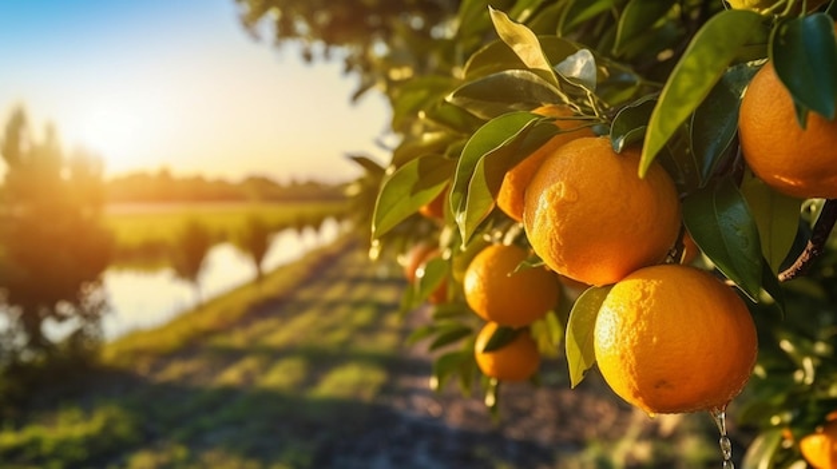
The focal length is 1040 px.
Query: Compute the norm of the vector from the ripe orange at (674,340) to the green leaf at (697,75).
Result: about 5.4 in
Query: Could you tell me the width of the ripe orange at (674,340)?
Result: about 3.0 in
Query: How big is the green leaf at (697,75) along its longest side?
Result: about 3.4 in
